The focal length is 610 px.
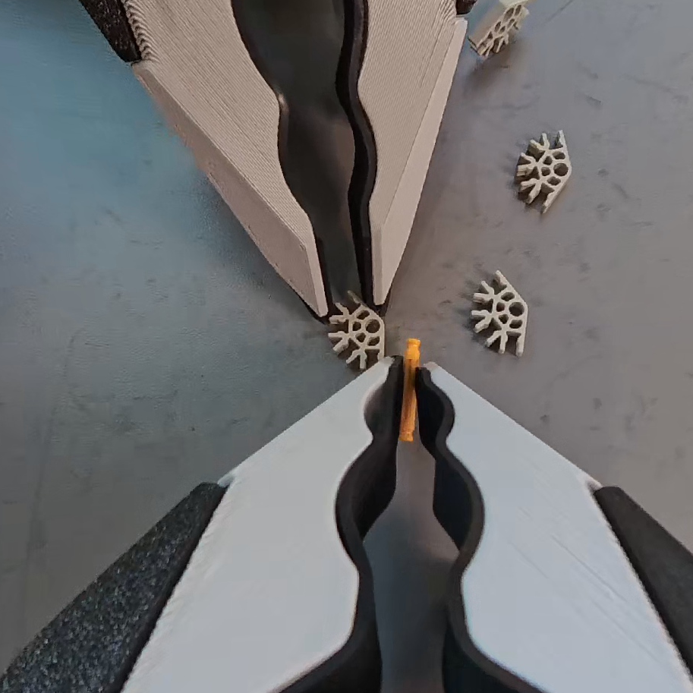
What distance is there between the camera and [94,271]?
0.18 meters

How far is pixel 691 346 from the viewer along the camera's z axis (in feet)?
0.49

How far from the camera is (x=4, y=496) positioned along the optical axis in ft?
0.52

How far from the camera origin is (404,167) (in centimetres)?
13.8

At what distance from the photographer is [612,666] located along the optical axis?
62 millimetres

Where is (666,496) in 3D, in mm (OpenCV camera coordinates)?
(80, 38, 140)

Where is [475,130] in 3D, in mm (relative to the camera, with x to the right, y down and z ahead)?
(37, -58, 177)

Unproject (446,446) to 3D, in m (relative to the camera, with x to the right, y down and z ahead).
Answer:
(0.018, 0.018, 0.102)

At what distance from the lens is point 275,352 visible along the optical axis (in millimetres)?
164

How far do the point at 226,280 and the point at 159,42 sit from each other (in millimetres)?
60

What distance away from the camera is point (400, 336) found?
16.1 cm

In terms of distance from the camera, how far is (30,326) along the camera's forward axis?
173mm

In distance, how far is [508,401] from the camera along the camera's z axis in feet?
0.50
